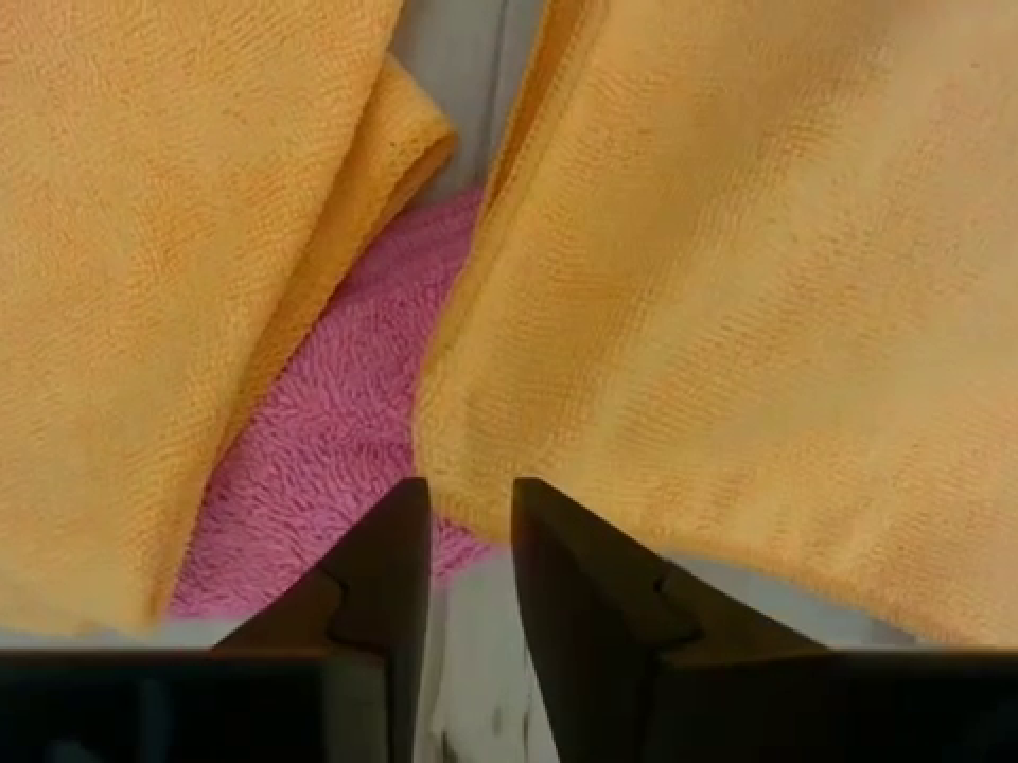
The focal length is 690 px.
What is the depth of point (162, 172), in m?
0.15
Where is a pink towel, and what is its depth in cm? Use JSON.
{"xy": [346, 424], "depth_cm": 16.0}
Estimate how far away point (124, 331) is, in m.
0.15
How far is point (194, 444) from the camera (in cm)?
15.1
